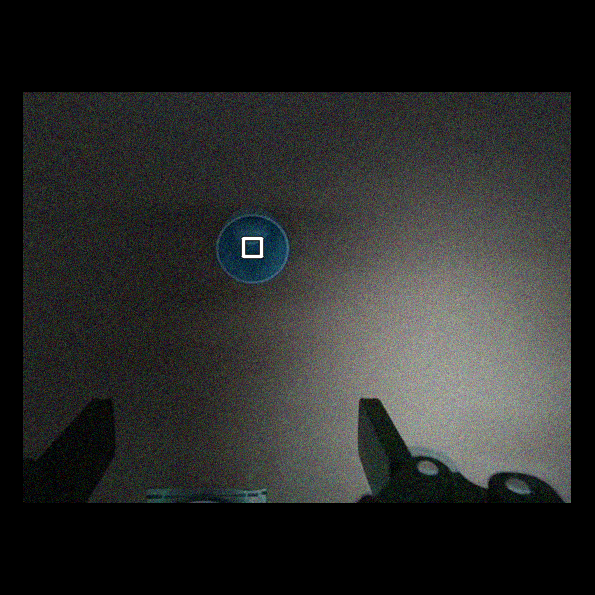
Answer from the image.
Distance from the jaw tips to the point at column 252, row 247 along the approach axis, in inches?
15.2
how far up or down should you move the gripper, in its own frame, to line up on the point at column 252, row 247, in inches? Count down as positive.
-1.3
